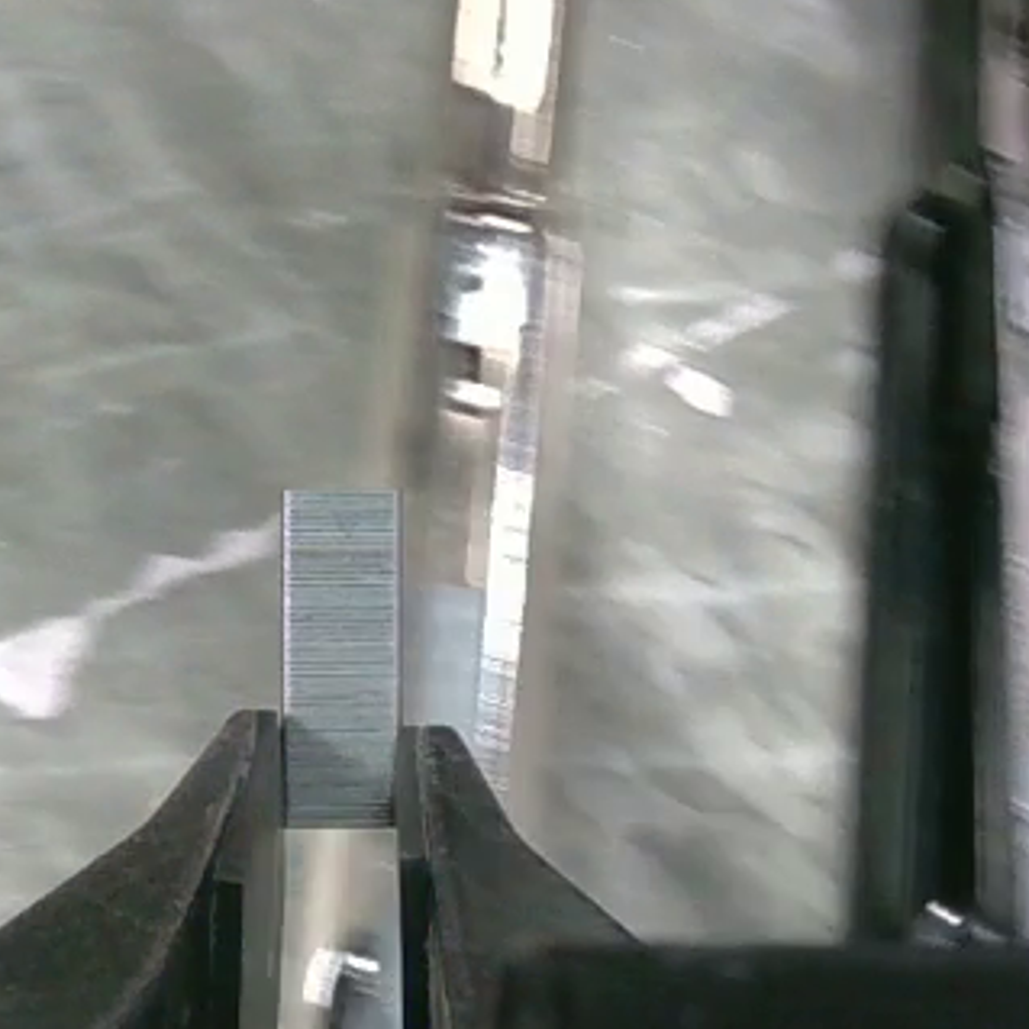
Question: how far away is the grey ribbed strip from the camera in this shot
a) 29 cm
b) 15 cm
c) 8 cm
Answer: b)

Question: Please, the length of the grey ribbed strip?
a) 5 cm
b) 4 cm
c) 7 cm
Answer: b)

